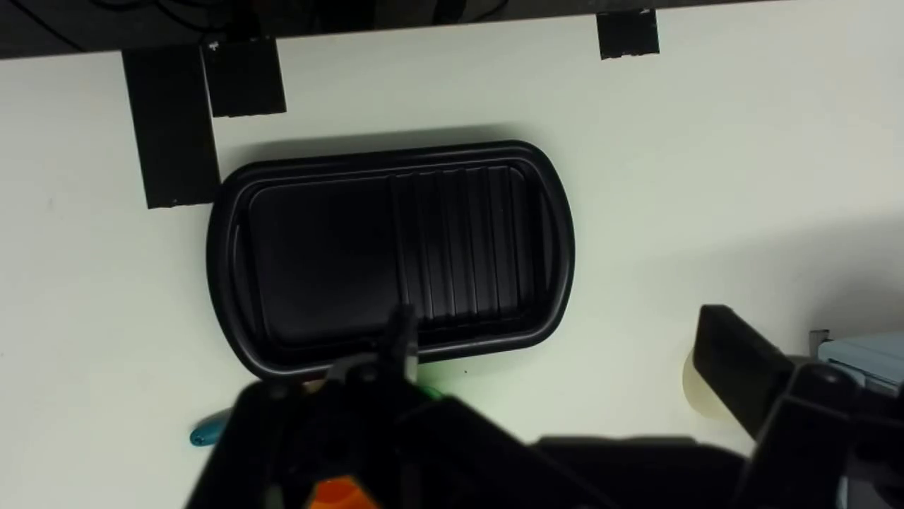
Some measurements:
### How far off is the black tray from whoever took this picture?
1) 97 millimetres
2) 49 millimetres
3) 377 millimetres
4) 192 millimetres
3

